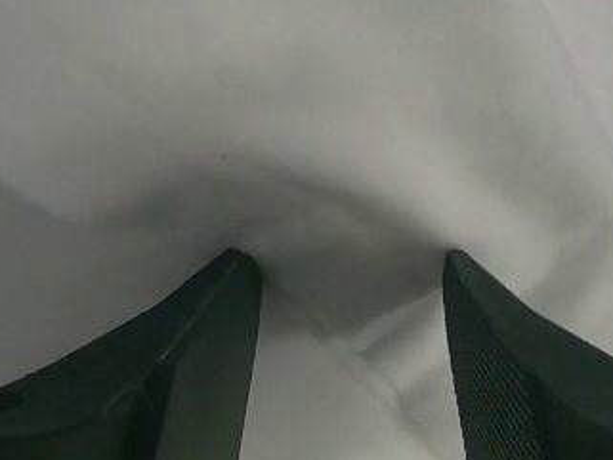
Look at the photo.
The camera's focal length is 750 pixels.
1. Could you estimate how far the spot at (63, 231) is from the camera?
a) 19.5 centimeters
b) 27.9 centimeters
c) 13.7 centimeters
c
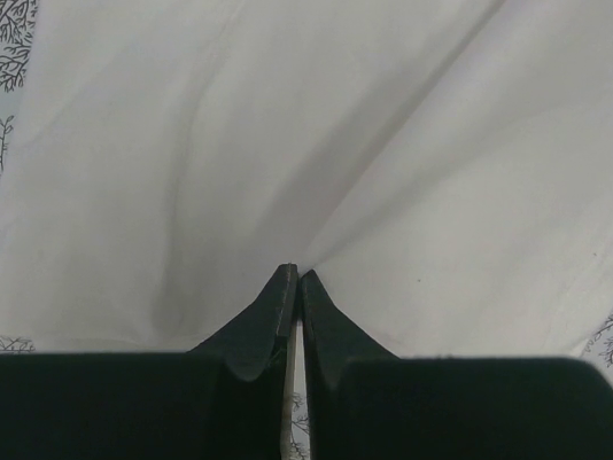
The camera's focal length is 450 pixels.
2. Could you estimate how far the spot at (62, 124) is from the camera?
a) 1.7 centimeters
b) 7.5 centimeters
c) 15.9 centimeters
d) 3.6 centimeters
c
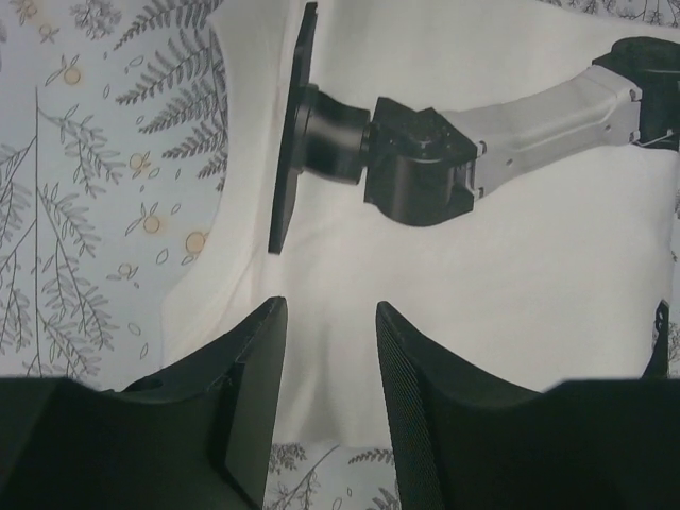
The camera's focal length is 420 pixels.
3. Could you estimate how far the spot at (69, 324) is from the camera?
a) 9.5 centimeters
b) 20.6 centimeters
b
